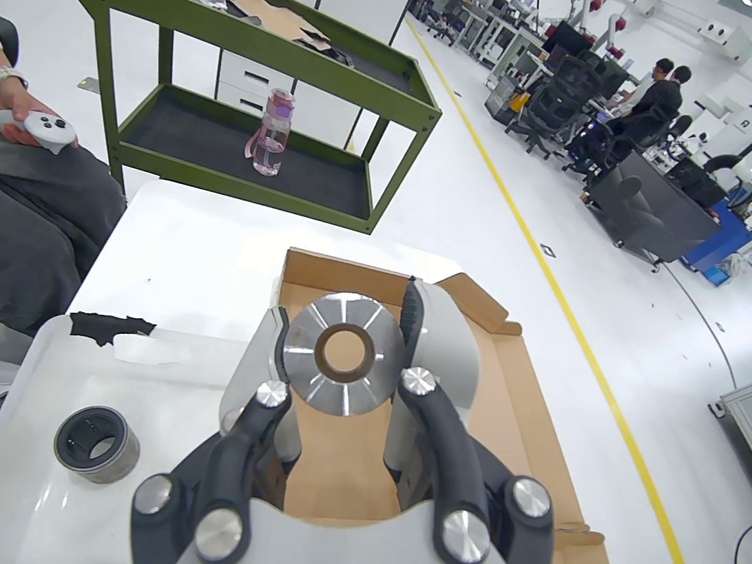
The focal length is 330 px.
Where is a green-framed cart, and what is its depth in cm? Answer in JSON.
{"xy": [183, 136], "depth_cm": 88.0}
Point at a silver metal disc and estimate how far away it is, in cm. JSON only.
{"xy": [332, 391], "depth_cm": 11.0}
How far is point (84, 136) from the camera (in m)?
1.26
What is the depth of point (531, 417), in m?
0.53
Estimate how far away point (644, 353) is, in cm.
208.0
